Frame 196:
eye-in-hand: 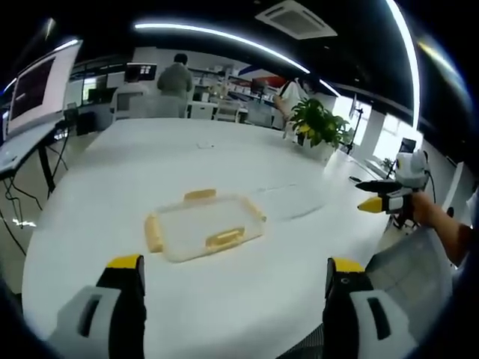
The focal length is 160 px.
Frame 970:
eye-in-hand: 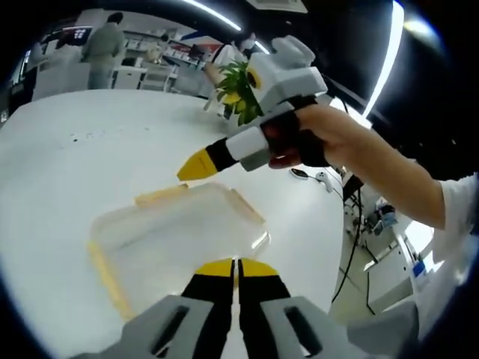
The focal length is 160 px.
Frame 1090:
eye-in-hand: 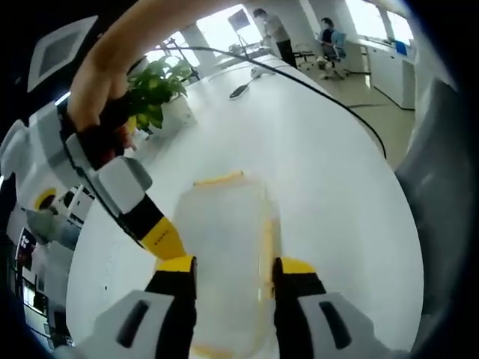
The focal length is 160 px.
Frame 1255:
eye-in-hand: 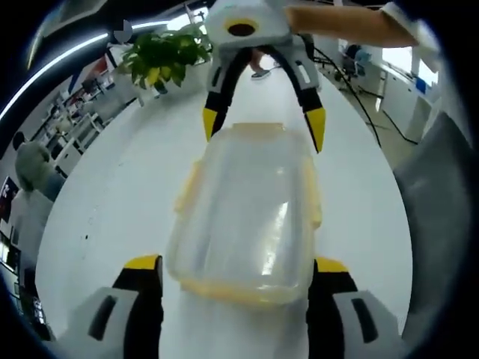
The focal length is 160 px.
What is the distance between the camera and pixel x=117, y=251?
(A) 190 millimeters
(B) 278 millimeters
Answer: (A)
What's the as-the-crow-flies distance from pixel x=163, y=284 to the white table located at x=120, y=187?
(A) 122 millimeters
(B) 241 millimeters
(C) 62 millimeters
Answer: (B)
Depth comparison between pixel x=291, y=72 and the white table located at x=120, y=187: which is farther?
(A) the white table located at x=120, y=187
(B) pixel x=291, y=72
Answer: (A)
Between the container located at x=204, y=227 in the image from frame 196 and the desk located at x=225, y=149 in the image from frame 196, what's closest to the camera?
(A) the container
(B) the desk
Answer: (A)
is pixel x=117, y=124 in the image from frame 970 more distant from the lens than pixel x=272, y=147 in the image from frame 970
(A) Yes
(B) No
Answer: (A)
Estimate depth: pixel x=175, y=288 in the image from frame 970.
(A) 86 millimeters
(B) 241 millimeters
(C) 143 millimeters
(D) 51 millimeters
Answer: (C)
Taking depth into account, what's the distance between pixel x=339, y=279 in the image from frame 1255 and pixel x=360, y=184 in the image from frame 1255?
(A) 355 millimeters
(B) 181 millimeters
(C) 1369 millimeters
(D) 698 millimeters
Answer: (B)
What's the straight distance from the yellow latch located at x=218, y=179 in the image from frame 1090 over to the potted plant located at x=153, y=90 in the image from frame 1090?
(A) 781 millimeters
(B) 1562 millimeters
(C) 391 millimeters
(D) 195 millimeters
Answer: (C)
